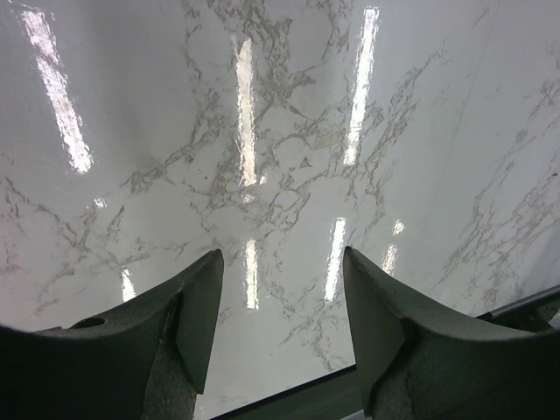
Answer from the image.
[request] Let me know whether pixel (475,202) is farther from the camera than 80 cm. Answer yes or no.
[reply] No.
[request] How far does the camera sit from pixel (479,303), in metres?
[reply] About 0.463 m.
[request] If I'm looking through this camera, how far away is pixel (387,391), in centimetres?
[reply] About 8.5 cm.
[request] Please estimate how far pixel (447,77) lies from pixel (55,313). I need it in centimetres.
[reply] About 29.9 cm.
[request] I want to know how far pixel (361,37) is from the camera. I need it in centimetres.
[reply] About 19.2 cm.
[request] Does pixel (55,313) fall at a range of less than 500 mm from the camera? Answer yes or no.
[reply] Yes.
